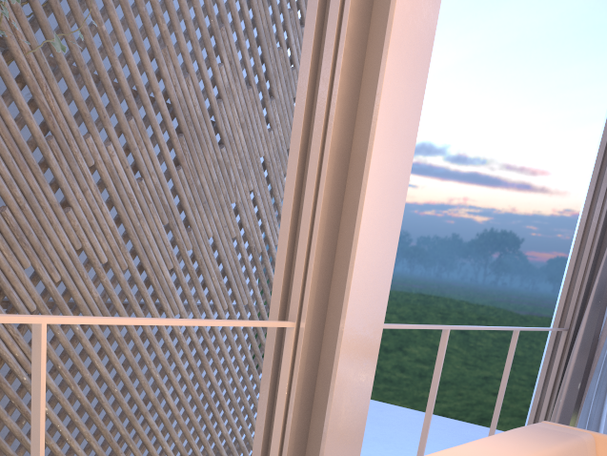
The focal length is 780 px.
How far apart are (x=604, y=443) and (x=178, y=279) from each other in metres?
2.47

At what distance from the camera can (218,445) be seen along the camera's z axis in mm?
4151

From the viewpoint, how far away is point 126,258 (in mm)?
3388

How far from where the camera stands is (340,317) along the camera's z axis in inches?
59.1

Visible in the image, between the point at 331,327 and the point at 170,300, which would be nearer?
the point at 331,327

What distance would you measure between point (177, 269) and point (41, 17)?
3.62 feet

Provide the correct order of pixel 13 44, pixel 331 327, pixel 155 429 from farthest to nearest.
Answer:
pixel 155 429 → pixel 13 44 → pixel 331 327

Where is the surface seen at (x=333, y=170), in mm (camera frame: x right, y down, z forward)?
(50, -86, 1484)

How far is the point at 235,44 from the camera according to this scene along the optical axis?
4.14 meters

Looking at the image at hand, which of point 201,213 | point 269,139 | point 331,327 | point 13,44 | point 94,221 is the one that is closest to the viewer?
point 331,327

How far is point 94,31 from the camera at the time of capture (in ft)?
10.8

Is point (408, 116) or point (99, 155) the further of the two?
point (99, 155)

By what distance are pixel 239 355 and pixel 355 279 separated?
9.54 ft

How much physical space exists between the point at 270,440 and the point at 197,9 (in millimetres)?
2547

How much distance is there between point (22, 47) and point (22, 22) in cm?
6

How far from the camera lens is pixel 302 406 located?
4.86 ft

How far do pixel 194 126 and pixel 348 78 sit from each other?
7.72 ft

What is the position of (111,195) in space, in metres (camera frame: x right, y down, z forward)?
(-0.73, -0.11, 3.31)

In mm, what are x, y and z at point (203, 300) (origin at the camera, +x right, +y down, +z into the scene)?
(-470, 308, 3917)

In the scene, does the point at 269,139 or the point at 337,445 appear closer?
the point at 337,445

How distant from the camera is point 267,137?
433 cm

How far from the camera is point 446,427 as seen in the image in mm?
11474

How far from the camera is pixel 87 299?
3.18m
